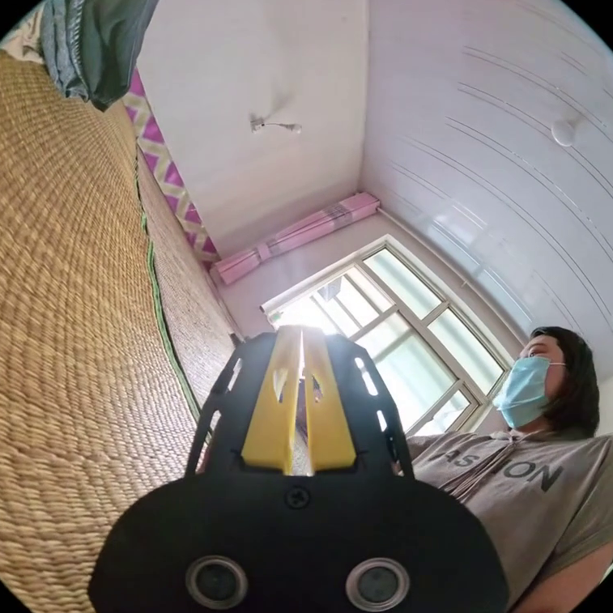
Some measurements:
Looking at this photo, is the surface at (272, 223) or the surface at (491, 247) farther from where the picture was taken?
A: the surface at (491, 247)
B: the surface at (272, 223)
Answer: B
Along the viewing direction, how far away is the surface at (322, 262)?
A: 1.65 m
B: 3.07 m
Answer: B
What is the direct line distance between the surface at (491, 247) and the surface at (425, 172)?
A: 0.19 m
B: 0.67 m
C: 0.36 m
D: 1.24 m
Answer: D
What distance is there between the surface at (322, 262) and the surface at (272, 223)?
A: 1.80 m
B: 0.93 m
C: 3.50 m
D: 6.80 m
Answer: B
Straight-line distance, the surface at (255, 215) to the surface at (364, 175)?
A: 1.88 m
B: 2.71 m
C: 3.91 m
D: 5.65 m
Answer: A
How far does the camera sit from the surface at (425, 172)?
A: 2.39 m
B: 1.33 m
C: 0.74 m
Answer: A
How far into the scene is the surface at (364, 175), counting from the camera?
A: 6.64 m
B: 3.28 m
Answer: B
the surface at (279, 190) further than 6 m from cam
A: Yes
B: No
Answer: B
